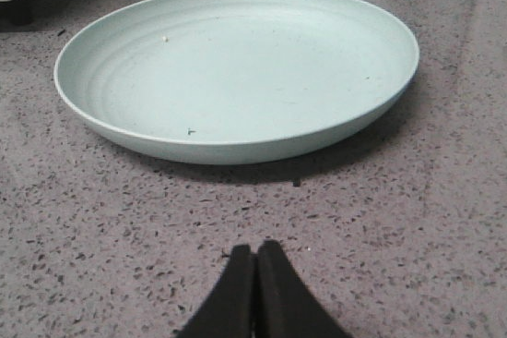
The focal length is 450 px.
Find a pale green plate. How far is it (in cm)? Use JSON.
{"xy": [235, 66], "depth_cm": 28.8}
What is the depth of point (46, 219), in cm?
19.1
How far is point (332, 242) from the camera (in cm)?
17.5
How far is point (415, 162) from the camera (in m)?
0.21
